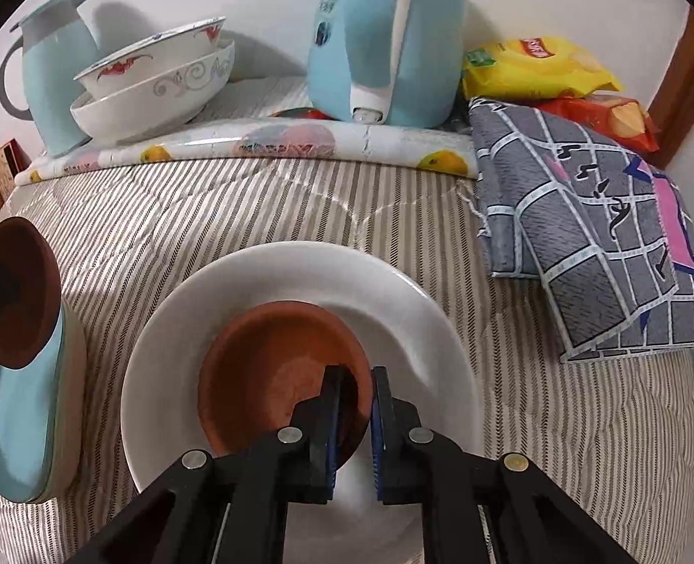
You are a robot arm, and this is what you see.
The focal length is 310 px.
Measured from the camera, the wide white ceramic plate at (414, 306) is 0.107 metres away.
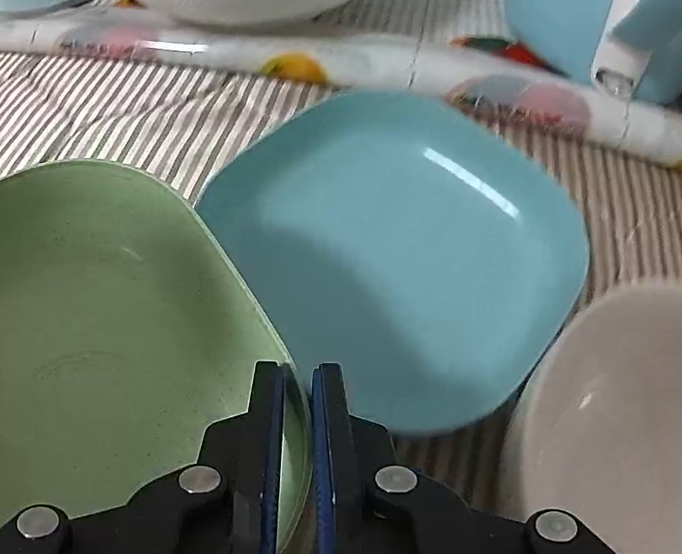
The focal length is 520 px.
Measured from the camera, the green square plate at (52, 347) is 0.156 metres away.
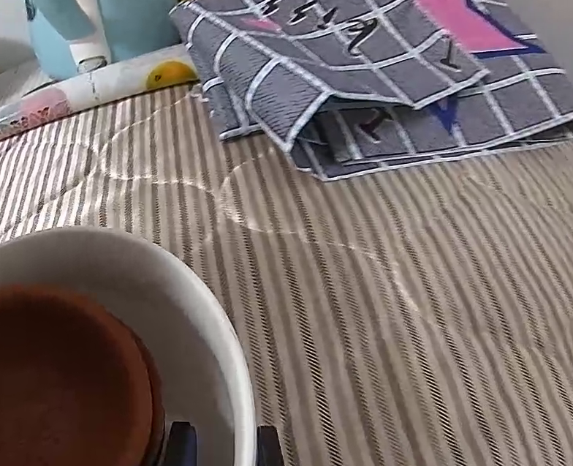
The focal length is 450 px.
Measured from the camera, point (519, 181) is 0.266 metres away.
